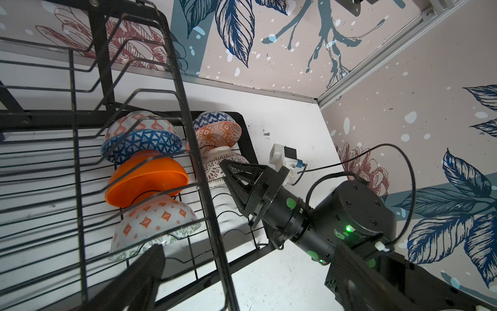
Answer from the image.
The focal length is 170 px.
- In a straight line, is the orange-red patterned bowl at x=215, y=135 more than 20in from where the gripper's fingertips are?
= No
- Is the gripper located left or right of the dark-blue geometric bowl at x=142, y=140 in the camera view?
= right
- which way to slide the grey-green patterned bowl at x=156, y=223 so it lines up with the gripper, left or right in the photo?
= right
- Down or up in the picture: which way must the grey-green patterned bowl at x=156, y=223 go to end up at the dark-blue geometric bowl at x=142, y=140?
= up
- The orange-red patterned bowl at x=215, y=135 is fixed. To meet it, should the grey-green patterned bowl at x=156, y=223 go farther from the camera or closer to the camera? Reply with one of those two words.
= farther
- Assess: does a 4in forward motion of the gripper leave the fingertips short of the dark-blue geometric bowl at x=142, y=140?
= Yes
